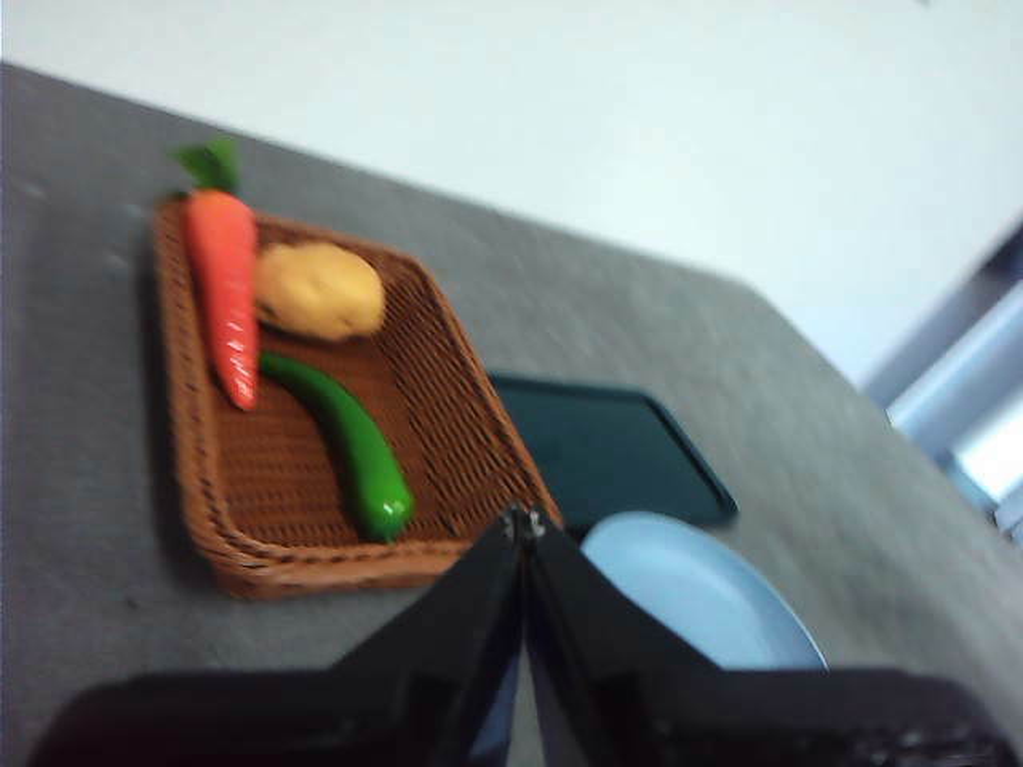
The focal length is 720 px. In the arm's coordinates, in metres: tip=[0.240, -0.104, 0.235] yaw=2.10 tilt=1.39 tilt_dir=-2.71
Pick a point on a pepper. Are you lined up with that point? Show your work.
Pepper: at (344, 449)
Going straight down, the gripper lands: below the picture
Gap right in the picture ≈ -0.018 m
Gap up in the picture ≈ 0.223 m
Picture right, in the arm's axes = (cos(yaw), sin(yaw)) = (cos(2.10), sin(2.10)) = (-0.505, 0.863)
Picture up, in the arm's axes = (-sin(yaw), cos(yaw)) = (-0.863, -0.505)
Move = gap right * picture right + gap up * picture up = -0.018 * (-0.505, 0.863) + 0.223 * (-0.863, -0.505) = (-0.183, -0.128) m
Target = tip + move = (0.240, -0.104) + (-0.183, -0.128) = (0.057, -0.232) m
Distance to move = sqrt((-0.183)^2 + (-0.128)^2) = 0.223 m
Lined up (within 0.02 m)? 0.223 >= 0.02, so no
